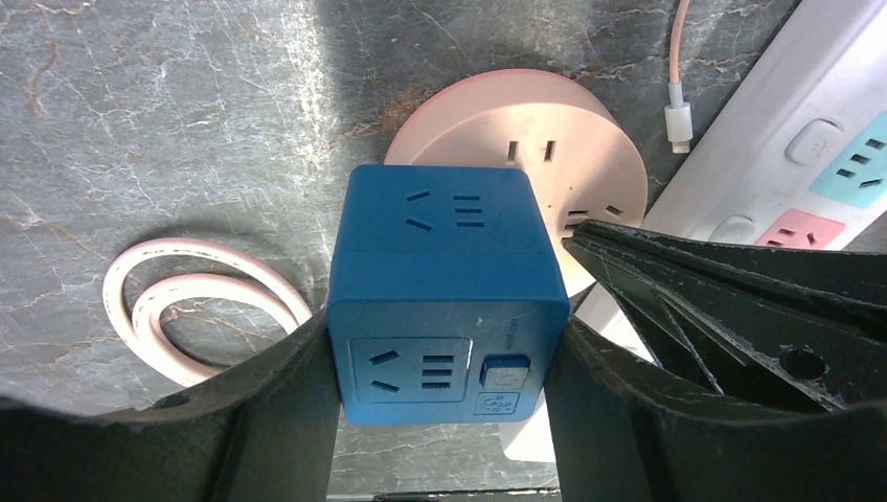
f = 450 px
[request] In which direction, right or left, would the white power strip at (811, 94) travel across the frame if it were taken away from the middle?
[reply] right
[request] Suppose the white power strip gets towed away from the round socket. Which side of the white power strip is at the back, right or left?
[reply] left
